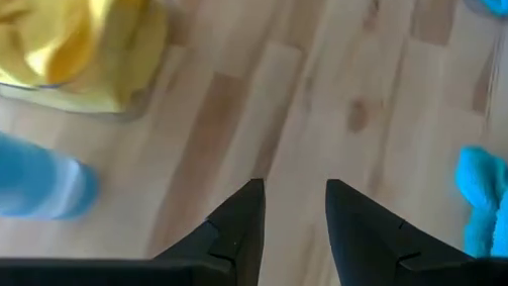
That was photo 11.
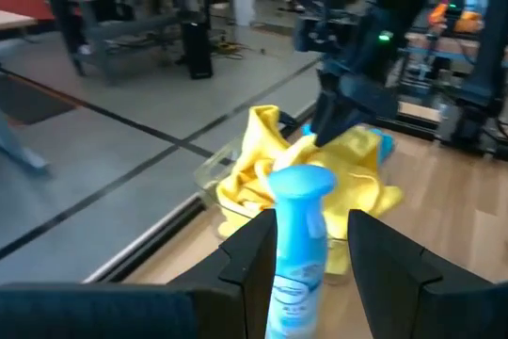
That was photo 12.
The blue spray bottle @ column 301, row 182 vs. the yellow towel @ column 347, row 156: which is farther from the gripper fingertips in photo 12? The yellow towel
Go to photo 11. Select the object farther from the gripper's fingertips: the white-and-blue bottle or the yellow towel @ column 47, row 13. The yellow towel
